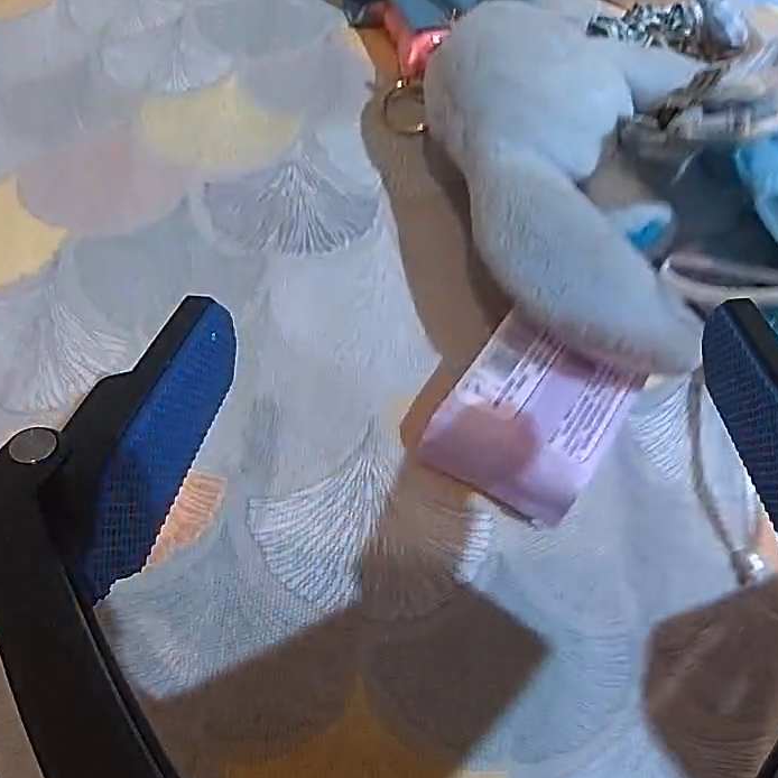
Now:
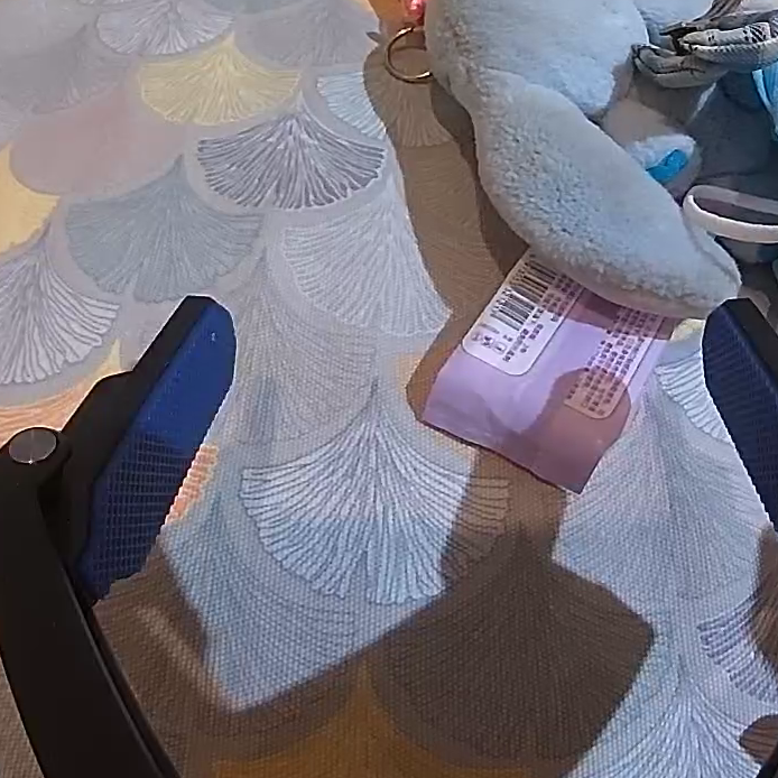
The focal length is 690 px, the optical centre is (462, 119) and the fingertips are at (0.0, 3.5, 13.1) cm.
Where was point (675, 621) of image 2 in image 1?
[638, 644]
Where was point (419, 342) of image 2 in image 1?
[412, 385]
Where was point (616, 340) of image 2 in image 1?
[592, 392]
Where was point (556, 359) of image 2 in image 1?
[539, 407]
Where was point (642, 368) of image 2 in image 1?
[616, 417]
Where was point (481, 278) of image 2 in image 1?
[470, 330]
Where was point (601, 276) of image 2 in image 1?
[582, 334]
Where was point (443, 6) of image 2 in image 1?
[443, 72]
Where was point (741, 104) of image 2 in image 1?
[717, 175]
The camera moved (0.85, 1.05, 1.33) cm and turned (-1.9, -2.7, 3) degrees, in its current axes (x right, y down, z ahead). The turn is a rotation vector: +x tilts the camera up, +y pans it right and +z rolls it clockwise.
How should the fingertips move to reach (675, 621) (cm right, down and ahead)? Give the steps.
Match in image 1: (638, 644)
Lens distortion: too large to triangulate
Estimated depth ≈ 10.9 cm
Right of the camera ≈ 4.4 cm
Down from the camera ≈ 10.3 cm
Offset = (right, down, depth) - fingertips = (4.4, 10.3, 10.9) - (0.0, 3.5, 13.1) = (4.4, 6.8, -2.2) cm
Between the fingers? no
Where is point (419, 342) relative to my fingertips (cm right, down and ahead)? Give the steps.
Match in image 1: (412, 385)
Lens distortion: small
With the camera's turn undone = (412, 385) rotated by (1.9, 2.7, -3) degrees = (458, 360)
Disparity in x = 458 - 419 = 39 px
Pixels from centre = 458 - 462 = -4 px
Depth = (focal length · move right - pixels from centre · move ahead) / disparity = (690 · 0.85 - (-4) · 1.33) / 39 = (586.5 - (-5.32)) / 39 = 591.82 / 39 = 15.2 cm
Right of the camera ≈ -1.0 cm
Down from the camera ≈ 5.1 cm
Offset = (right, down, depth) - fingertips = (-1.0, 5.1, 15.2) - (0.0, 3.5, 13.1) = (-1.0, 1.6, 2.1) cm
Between the fingers? no
